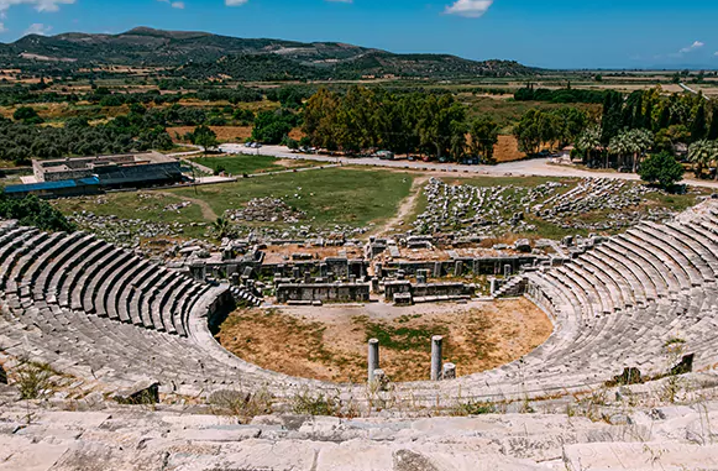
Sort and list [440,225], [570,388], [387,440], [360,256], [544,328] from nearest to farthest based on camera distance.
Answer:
[387,440], [570,388], [544,328], [360,256], [440,225]

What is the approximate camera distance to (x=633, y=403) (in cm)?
875

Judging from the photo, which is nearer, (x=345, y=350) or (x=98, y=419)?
(x=98, y=419)

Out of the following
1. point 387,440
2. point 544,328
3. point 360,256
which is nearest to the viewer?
point 387,440

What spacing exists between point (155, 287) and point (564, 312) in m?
17.6

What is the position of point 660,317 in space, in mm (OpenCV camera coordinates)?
(10425, 2818, 17117)

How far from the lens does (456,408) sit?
895 centimetres

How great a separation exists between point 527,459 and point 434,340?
10.9 m

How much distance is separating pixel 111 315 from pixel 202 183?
133ft

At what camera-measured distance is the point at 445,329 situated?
2170 cm

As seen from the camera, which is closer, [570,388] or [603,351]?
[570,388]

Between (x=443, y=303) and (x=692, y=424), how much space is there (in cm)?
1815

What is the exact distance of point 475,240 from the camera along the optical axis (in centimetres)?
3300

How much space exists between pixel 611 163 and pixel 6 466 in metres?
70.6

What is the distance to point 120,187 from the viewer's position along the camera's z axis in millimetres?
56226

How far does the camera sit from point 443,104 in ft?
228

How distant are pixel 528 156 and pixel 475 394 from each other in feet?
222

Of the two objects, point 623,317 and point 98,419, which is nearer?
point 98,419

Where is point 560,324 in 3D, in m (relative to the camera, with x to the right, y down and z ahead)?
(8.34, 3.68, 20.72)

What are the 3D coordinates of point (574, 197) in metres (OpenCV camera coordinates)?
(20.00, -3.56, 46.57)

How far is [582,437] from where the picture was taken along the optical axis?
20.6ft

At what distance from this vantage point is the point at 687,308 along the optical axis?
16871 millimetres

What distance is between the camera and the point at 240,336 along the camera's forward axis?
71.2 ft
